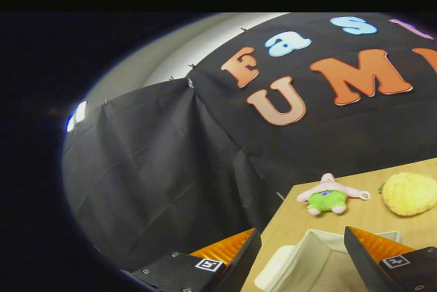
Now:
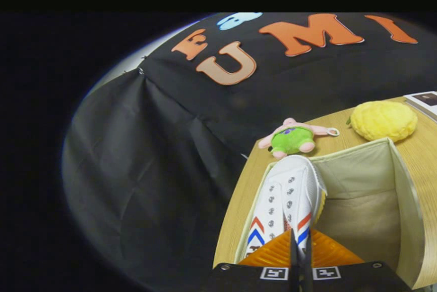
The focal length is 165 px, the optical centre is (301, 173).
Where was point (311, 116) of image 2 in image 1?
[348, 169]
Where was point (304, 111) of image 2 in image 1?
[343, 164]
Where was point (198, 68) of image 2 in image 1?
[249, 99]
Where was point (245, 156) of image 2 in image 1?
[281, 196]
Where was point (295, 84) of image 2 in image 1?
[338, 137]
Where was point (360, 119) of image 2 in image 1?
[390, 193]
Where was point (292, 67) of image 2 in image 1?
[339, 117]
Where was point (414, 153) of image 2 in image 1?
[425, 225]
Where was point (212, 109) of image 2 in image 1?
[258, 146]
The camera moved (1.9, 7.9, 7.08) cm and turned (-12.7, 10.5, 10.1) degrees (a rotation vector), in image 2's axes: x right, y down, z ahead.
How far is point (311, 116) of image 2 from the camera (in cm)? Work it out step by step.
In image 1: (348, 169)
Lens distortion: too large to triangulate
Estimated depth ≈ 76.6 cm
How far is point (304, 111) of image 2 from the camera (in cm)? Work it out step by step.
In image 1: (343, 164)
Lens distortion: too large to triangulate
Estimated depth ≈ 74.8 cm
